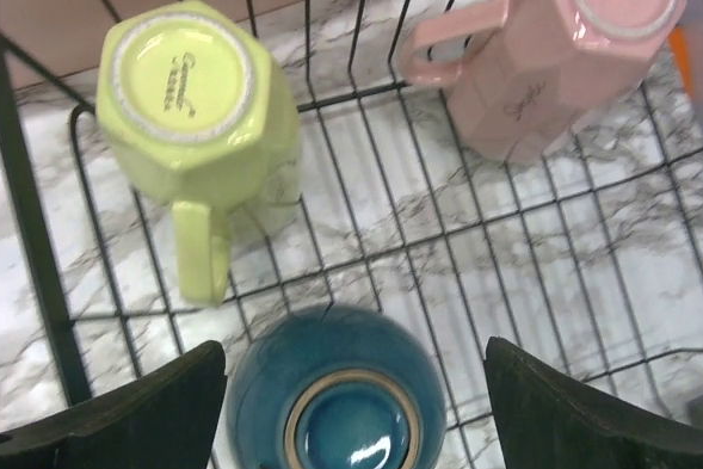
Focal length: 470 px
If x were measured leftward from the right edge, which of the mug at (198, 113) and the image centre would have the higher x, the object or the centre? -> the object
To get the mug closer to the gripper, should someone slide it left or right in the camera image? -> right
